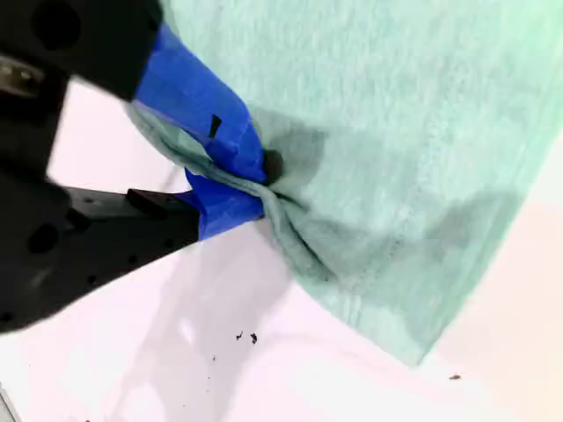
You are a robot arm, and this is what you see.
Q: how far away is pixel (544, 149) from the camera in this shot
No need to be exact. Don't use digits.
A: nine centimetres
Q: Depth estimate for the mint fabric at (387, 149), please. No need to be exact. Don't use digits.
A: eleven centimetres
